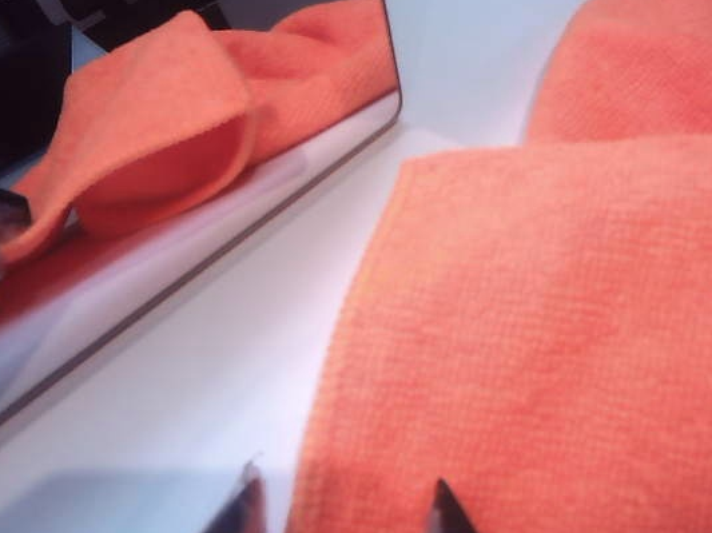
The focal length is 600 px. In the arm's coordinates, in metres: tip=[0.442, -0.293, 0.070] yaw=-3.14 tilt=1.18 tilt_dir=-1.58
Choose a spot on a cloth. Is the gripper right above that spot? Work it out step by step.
Cloth: at (608, 315)
Where the gripper would land: (346, 509)
Gap right in the image: about 0.043 m
Gap up in the image: about 0.030 m
Image right, in the arm's axes = (cos(yaw), sin(yaw)) = (cos(-3.14), sin(-3.14)) = (-1.000, -0.002)
Image up, in the arm's axes = (-sin(yaw), cos(yaw)) = (0.002, -1.000)
Move = gap right * image right + gap up * image up = 0.043 * (-1.000, -0.002) + 0.030 * (0.002, -1.000) = (-0.043, -0.030) m
Goal = tip + move = (0.442, -0.293) + (-0.043, -0.030) = (0.399, -0.323) m
Length of the move = sqrt((-0.043)^2 + (-0.030)^2) = 0.052 m
Lined up (within 0.02 m)? 0.052 >= 0.02, so no
